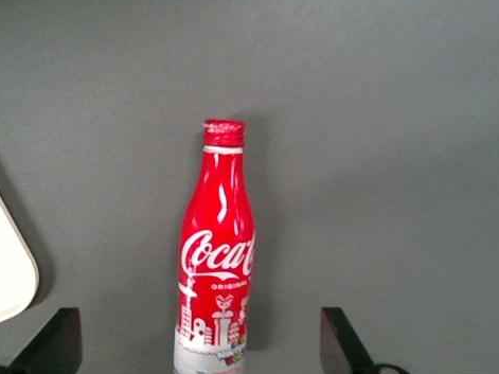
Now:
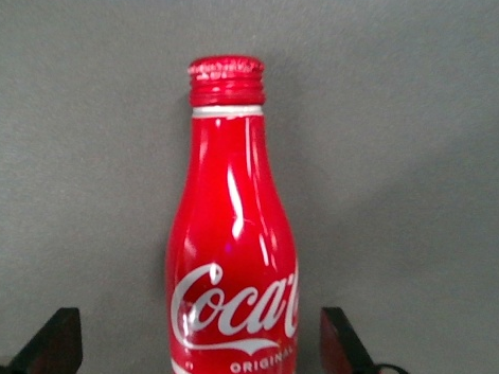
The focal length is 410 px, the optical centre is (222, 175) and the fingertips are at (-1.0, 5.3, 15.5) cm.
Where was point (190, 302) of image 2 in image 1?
[192, 250]
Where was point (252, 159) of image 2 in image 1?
[234, 178]
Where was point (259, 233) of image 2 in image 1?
[234, 218]
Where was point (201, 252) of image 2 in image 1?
[201, 225]
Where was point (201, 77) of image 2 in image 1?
[210, 131]
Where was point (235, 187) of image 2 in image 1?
[223, 192]
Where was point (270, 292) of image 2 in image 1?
[236, 248]
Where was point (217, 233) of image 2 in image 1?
[211, 216]
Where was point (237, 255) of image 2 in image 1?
[220, 228]
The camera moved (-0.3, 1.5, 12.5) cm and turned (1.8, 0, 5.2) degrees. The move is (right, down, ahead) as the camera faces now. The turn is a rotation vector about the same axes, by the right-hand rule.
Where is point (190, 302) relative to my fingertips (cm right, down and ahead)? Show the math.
In image 1: (192, 250)
Lens distortion: small
With the camera's turn undone = (192, 250) rotated by (-1.8, 0, -5.2) degrees = (199, 266)
Parallax in y = 266 - 302 = -36 px
Pixels from centre = 266 - 175 = 91 px
Depth = (focal length * move down - pixels from centre * move ahead) / parallax = (410 * 1.5 - 91 * 12.5) / (-36) = (615 - 1137.5) / (-36) = -522.5 / (-36) = 14.5 cm
Right of the camera = (x - centre x) * depth / focal length = (190 - 222) * 14.5 / 410 = -1.1 cm
Down from the camera = (y - centre y) * depth / focal length = (302 - 175) * 14.5 / 410 = 4.5 cm
Offset = (right, down, depth) - fingertips = (-1.1, 4.5, 14.5) - (-1.0, 5.3, 15.5) = (-0.1, -0.8, -1.0) cm
If I closed now, would that point be between the fingertips? yes
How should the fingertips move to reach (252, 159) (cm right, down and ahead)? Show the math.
In image 1: (234, 178)
Lens distortion: small
With the camera's turn undone = (234, 178) rotated by (-1.8, 0, -5.2) degrees = (235, 190)
Parallax in y = 190 - 159 = 31 px
Pixels from centre = 190 - 175 = 15 px
Depth = (focal length * move down - pixels from centre * move ahead) / parallax = (410 * 1.5 - 15 * 12.5) / 31 = (615 - 187.5) / 31 = 427.5 / 31 = 13.8 cm
Right of the camera = (x - centre x) * depth / focal length = (252 - 222) * 13.8 / 410 = 1.0 cm
Down from the camera = (y - centre y) * depth / focal length = (159 - 175) * 13.8 / 410 = -0.5 cm
Offset = (right, down, depth) - fingertips = (1.0, -0.5, 13.8) - (-1.0, 5.3, 15.5) = (2.0, -5.8, -1.7) cm
If I closed now, would that point be between the fingertips? no
